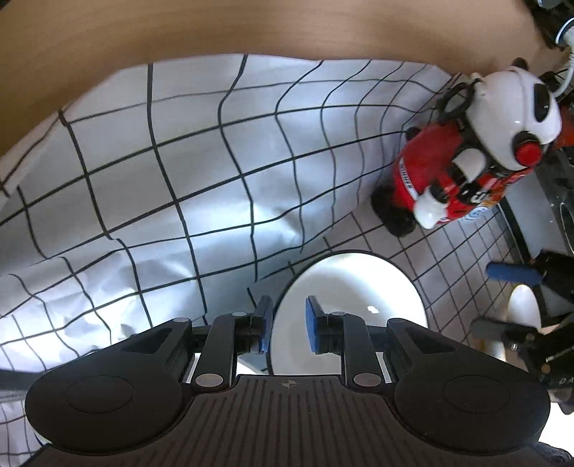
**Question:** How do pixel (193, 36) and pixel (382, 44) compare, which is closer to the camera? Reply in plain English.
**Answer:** The closer one is pixel (193, 36).

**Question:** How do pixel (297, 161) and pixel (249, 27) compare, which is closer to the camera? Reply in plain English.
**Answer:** The closer one is pixel (249, 27).

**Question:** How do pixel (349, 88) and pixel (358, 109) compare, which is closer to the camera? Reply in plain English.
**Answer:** The closer one is pixel (349, 88).

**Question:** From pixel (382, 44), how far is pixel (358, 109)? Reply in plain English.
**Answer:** Around 3.2 in, point to point.

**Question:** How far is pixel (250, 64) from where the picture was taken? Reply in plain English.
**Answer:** I'd estimate 4.8 in.

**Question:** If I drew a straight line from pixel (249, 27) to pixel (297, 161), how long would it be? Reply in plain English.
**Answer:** It's about 4.3 in.

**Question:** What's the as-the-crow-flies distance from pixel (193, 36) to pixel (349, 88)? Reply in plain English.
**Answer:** The distance is about 5.3 in.

